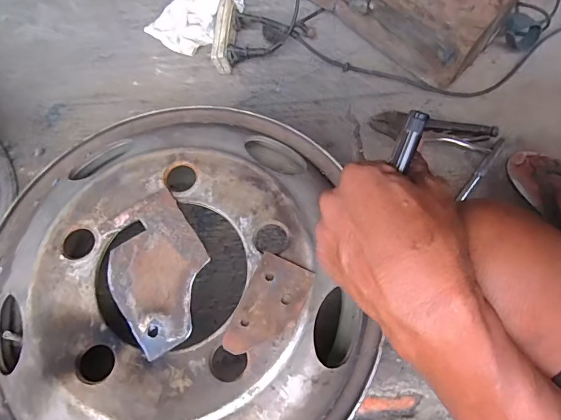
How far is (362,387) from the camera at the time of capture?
0.392 metres

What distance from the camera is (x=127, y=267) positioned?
40.3cm

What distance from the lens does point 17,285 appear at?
1.374 ft

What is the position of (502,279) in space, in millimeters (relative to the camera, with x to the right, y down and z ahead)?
(127, 40, 225)

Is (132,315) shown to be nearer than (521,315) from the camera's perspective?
No

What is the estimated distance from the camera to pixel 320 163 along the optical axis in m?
0.486

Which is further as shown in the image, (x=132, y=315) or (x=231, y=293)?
(x=231, y=293)

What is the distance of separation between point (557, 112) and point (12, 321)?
0.892 meters

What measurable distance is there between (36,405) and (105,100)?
0.534 metres

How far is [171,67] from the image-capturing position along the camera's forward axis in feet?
2.514

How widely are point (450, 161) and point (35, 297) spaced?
621 millimetres

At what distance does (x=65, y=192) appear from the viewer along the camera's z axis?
0.454 m

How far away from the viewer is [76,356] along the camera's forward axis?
0.379m

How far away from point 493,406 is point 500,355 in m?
0.030

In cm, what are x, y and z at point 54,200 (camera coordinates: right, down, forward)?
(-24.8, -1.1, 45.6)

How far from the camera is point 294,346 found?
373 millimetres

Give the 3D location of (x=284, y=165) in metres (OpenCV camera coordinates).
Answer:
(0.006, -0.058, 0.525)

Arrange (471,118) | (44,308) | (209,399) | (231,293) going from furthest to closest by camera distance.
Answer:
(471,118) → (231,293) → (44,308) → (209,399)

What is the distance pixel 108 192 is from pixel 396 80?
541 millimetres

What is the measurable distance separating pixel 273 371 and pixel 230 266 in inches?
10.81

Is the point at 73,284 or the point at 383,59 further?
the point at 383,59

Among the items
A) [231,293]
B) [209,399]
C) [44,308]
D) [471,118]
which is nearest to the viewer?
[209,399]
